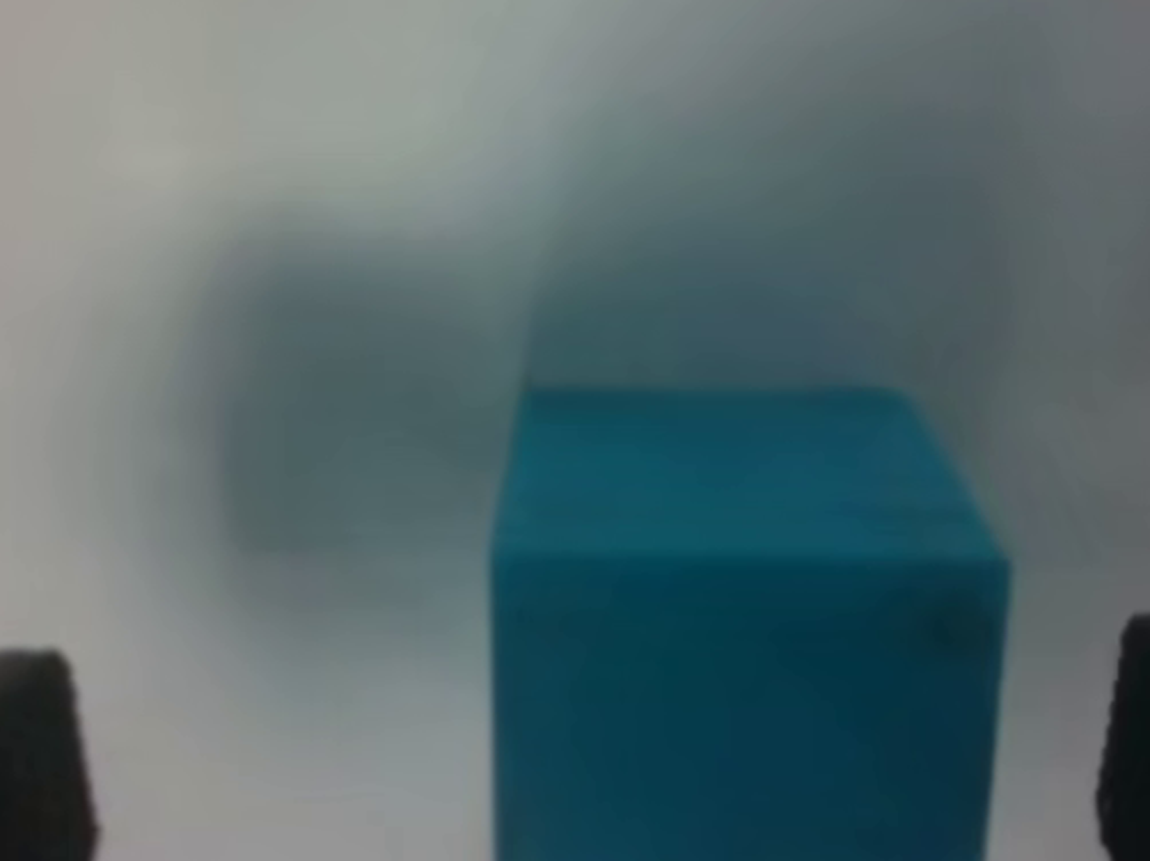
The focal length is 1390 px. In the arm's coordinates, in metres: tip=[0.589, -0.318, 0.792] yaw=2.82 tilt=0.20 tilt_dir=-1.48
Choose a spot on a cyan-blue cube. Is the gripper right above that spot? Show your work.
Cyan-blue cube: at (747, 623)
Where the gripper would land: (565, 699)
Offset right in the image ≈ 0.014 m
Offset up in the image ≈ 0.012 m
Image right, in the arm's axes = (cos(yaw), sin(yaw)) = (cos(2.82), sin(2.82)) = (-0.949, 0.316)
Image up, in the arm's axes = (-sin(yaw), cos(yaw)) = (-0.316, -0.949)
Move = offset right × image right + offset up × image up = 0.014 × (-0.949, 0.316) + 0.012 × (-0.316, -0.949) = (-0.017, -0.007) m
Goal = tip + move = (0.589, -0.318) + (-0.017, -0.007) = (0.572, -0.325) m
Length of the move = √((-0.017)² + (-0.007)²) = 0.018 m
Lined up (within 0.02 m)? 0.018 < 0.02, so yes
